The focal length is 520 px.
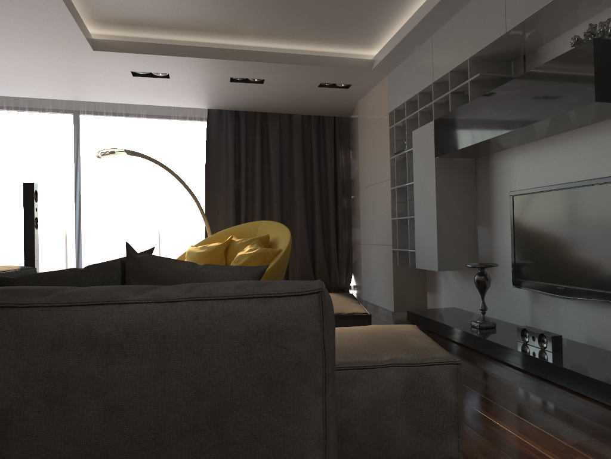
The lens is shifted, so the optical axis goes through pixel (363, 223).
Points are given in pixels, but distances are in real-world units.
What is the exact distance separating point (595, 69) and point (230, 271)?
204cm

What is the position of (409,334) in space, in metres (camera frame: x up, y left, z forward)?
(-0.46, -0.19, 2.17)

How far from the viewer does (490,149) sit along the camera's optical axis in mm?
4076

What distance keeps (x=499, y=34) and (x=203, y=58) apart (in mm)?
2805

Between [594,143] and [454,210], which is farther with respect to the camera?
[454,210]

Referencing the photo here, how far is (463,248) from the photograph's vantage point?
14.8 feet

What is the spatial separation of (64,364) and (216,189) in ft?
19.1

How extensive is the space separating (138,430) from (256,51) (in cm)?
431

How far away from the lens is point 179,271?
1731mm

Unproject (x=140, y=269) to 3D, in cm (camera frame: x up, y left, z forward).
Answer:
(-15, 73, 171)

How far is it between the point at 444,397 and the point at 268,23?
12.5ft

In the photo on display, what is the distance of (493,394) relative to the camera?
105 inches

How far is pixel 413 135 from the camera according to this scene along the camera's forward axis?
491cm

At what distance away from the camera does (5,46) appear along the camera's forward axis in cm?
448

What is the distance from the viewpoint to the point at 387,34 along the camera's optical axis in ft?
16.1

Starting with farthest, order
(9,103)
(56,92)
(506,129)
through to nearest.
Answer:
(9,103) → (56,92) → (506,129)

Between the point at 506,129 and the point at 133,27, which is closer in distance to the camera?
the point at 506,129

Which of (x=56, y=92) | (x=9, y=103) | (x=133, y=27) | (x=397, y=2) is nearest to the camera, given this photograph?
(x=397, y=2)

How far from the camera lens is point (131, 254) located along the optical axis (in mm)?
1724

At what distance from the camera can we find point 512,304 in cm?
404

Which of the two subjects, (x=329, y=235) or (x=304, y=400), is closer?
(x=304, y=400)

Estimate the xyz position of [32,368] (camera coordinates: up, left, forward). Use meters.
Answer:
(-0.37, 0.86, 1.36)

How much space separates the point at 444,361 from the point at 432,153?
289cm
